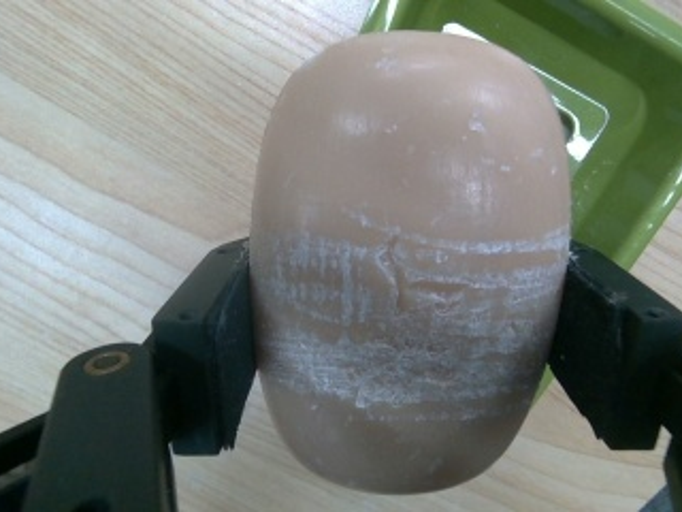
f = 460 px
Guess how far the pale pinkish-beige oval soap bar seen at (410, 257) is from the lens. 7.0 cm
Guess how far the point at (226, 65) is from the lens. 14.7 cm
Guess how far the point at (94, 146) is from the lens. 15.8 cm
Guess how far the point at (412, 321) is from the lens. 7.3 cm
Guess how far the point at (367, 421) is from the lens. 8.0 cm
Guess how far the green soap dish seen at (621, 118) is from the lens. 13.3 cm
